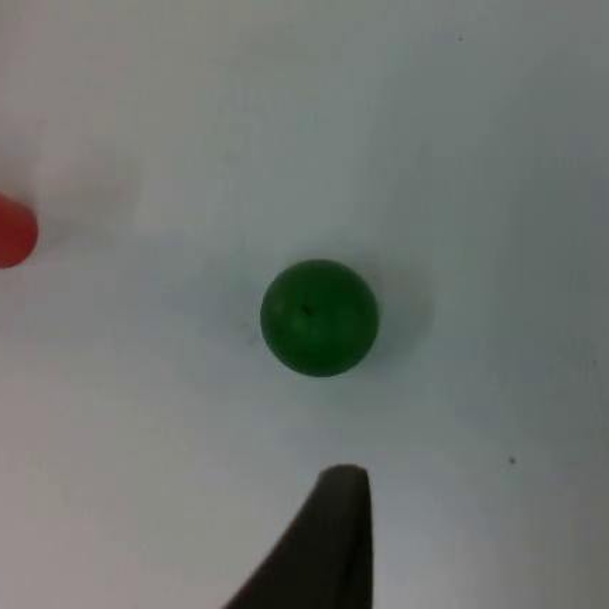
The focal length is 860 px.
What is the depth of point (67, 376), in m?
0.351
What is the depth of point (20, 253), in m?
0.354
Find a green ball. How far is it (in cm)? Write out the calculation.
Location: (320, 308)
Endpoints: (260, 318), (377, 318)
Apparent size = 377 - 260 = 117 px
Actual size ≈ 4.4 cm
Distance from the camera = focal length · actual size / apparent size = 860 · 4.4 / 117 = 32.3 cm
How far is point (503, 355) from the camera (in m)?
0.346
